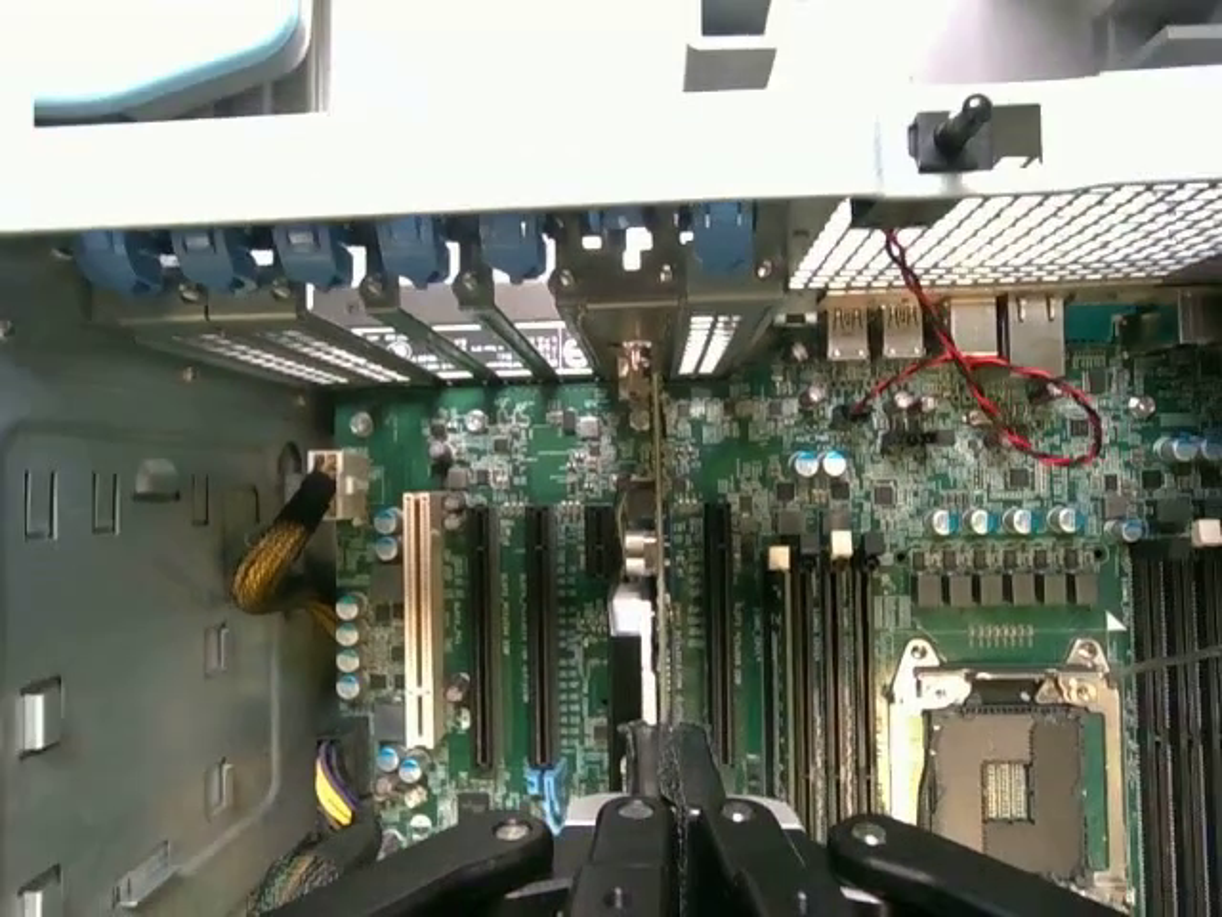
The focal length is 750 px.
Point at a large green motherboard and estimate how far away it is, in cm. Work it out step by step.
Position in the image: (892, 610)
Endpoints: (340, 533), (1167, 613)
Span in the image = sqrt((1167 - 340)^2 + (613 - 533)^2) = 831 px
Actual span: about 28.6 cm
Depth = focal length * actual span / span in the image = 750 * 28.6 / 831 = 25.8 cm
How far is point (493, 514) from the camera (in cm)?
26.6
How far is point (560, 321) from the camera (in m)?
0.186
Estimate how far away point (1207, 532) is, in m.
0.234
